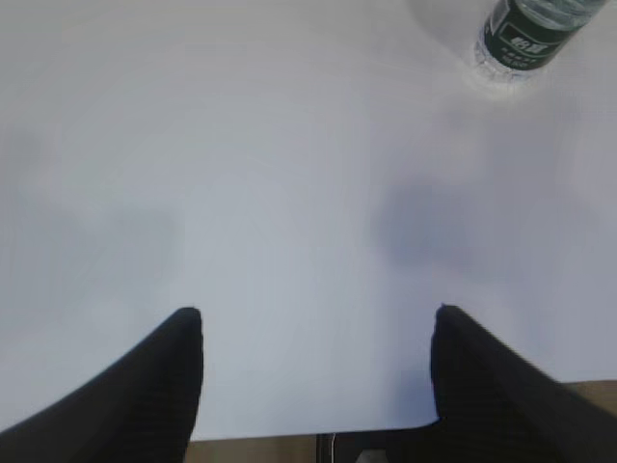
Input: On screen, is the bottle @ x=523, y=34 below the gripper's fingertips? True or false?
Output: false
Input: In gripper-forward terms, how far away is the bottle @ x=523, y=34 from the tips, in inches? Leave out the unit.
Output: 9.7
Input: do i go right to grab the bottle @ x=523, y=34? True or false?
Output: true
